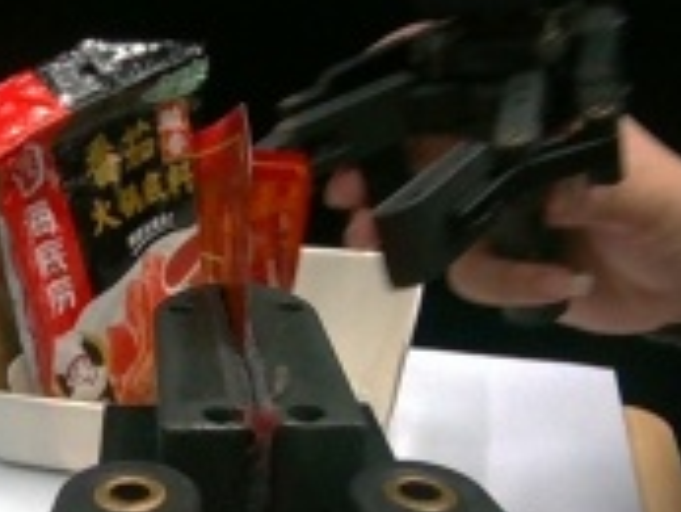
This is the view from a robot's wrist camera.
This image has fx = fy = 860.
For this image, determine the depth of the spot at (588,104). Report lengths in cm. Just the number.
26.8
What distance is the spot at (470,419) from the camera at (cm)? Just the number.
52.1
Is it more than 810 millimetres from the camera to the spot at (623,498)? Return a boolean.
false
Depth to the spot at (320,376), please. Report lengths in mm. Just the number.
89
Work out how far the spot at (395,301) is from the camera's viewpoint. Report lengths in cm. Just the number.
49.8
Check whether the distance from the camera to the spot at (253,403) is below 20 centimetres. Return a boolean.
true
